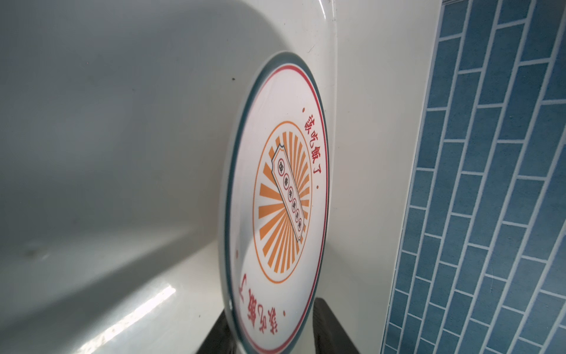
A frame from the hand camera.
How far do you reckon the orange-sunburst plate at 284,196 is from the spot at 371,336?
a. 164 millimetres
b. 244 millimetres
=> a. 164 millimetres
So how far away from us is the orange-sunburst plate at 284,196 in this picture?
a. 135 millimetres
b. 462 millimetres
c. 854 millimetres
d. 250 millimetres
=> a. 135 millimetres
please estimate depth for the spot at 494,101
a. 608 millimetres
b. 390 millimetres
c. 250 millimetres
=> b. 390 millimetres
distance from camera to the spot at 147,124?
a. 144 millimetres
b. 266 millimetres
c. 77 millimetres
d. 42 millimetres
=> c. 77 millimetres
Need the farther of the spot at 146,200 and the spot at 419,116 from the camera.
a. the spot at 146,200
b. the spot at 419,116
=> b. the spot at 419,116
depth from camera for the spot at 302,294
a. 777 millimetres
b. 1683 millimetres
c. 166 millimetres
d. 359 millimetres
=> c. 166 millimetres
